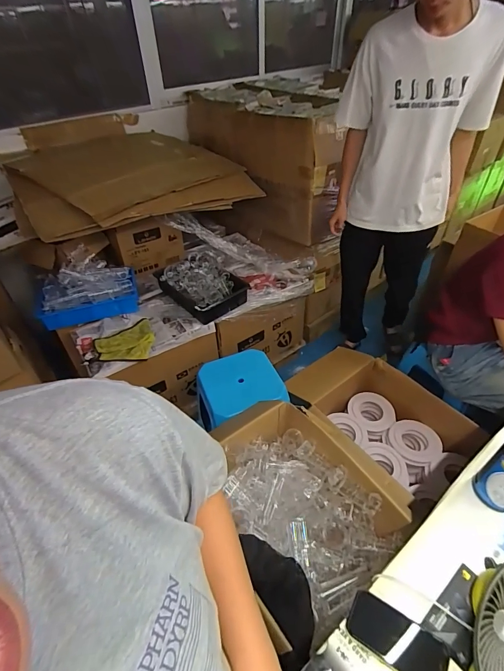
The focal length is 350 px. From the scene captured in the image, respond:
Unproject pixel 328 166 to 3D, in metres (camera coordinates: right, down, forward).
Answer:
(0.333, -0.741, 1.526)

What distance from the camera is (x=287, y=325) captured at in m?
1.837

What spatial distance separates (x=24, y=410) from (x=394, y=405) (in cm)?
150.7

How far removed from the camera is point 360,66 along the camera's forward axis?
3.673ft

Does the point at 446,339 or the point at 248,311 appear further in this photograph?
the point at 248,311

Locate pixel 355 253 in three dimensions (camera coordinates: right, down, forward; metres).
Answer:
(0.486, -0.384, 1.633)

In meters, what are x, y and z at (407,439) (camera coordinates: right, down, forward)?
(0.633, 0.424, 1.419)

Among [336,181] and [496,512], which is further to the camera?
[336,181]

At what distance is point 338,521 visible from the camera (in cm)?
90.4

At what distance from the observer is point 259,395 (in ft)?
4.280

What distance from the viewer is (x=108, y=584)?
8.73 inches

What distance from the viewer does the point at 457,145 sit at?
1.256 metres

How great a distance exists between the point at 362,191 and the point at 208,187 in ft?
2.168

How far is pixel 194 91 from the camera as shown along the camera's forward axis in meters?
2.042

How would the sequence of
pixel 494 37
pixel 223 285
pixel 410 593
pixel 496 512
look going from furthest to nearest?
pixel 223 285, pixel 494 37, pixel 496 512, pixel 410 593

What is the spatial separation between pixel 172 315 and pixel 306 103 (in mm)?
1235

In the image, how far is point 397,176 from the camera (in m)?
1.326

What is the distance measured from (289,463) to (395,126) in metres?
1.186

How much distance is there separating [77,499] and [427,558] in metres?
0.702

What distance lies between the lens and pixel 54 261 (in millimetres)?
1656

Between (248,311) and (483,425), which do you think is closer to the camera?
(483,425)

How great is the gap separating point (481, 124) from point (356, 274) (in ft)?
2.390

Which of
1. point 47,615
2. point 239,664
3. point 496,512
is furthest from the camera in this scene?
point 496,512
